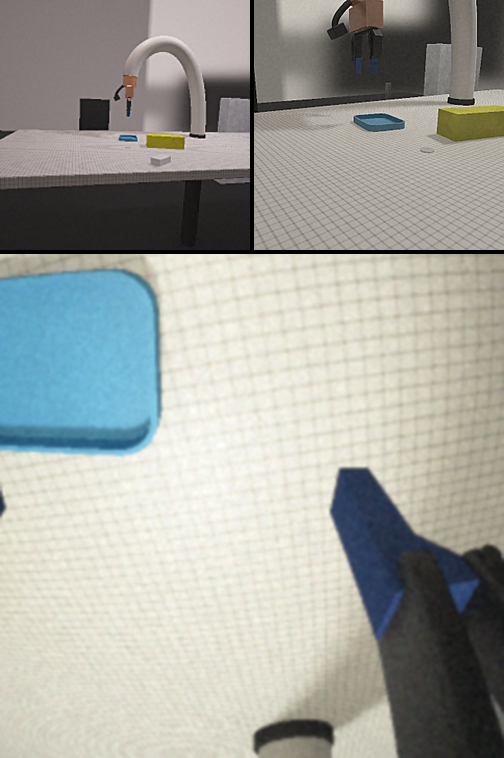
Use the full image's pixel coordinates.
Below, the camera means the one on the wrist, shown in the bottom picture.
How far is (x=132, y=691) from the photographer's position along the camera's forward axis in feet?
1.186

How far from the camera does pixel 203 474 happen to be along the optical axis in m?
0.217

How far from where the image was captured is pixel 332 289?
0.163 meters

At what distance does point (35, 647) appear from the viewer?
0.320m

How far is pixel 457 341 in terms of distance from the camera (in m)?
0.178

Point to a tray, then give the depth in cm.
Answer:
(59, 362), 17.3 cm

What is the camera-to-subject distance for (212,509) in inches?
9.10

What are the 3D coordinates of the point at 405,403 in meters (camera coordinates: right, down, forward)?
(0.079, -0.049, 0.197)

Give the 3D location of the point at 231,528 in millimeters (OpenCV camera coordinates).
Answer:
(-12, 13, 240)

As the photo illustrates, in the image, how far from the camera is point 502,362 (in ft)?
0.607

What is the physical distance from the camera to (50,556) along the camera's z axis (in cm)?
25.2
